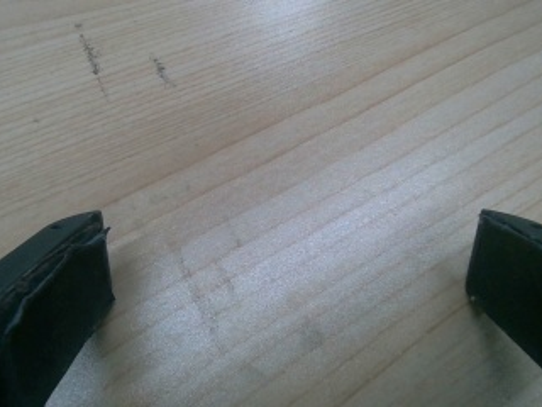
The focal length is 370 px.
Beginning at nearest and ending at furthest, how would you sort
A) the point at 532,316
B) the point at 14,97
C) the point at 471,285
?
the point at 532,316 → the point at 471,285 → the point at 14,97

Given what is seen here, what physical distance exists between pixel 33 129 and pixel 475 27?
16.6cm

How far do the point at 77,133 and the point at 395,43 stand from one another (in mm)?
119

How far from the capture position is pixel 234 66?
0.132 m

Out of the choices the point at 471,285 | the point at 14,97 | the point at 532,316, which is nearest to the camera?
the point at 532,316

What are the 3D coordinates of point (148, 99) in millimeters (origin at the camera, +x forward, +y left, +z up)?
(124, 42, 36)

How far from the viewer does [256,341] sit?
0.092 m

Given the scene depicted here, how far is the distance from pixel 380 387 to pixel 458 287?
3.4cm

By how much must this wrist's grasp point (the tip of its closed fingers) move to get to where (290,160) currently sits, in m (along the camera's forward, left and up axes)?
(0.002, -0.003, 0.021)

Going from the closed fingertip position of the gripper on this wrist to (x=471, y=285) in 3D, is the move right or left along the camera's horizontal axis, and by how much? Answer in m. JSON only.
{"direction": "right", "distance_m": 0.049}

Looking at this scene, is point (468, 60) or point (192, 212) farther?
point (468, 60)

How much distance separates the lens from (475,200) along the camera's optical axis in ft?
0.369

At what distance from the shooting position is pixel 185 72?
5.12 inches

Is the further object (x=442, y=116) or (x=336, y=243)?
(x=442, y=116)

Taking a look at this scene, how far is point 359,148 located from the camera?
0.390ft

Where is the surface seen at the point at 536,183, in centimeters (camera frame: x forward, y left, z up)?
(11.6, -8.0, 0.6)

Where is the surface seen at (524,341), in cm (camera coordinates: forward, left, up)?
(7.5, -5.0, -2.7)

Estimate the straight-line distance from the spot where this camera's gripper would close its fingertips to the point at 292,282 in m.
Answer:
0.020

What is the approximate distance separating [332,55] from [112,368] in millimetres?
123

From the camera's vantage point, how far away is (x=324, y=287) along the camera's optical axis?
99 mm

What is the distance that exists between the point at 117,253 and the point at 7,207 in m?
0.038

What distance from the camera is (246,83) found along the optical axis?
129 millimetres

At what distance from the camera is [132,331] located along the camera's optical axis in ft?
0.299

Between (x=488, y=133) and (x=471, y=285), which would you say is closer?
(x=471, y=285)

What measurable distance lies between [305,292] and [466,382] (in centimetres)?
4.3

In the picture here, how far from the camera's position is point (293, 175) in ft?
0.372

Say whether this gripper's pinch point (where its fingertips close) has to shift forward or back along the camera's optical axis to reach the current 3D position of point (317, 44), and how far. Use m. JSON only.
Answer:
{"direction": "forward", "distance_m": 0.025}
